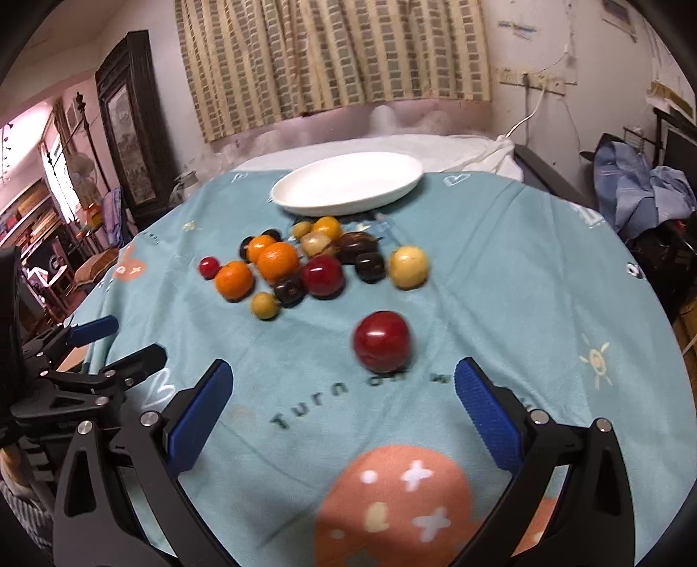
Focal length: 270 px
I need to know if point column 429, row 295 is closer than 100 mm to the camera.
No
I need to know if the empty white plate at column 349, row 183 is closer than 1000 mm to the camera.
Yes
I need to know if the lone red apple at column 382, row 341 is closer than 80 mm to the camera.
No
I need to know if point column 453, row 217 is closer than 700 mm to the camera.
Yes
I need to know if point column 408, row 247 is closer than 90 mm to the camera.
No
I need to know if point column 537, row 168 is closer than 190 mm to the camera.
No
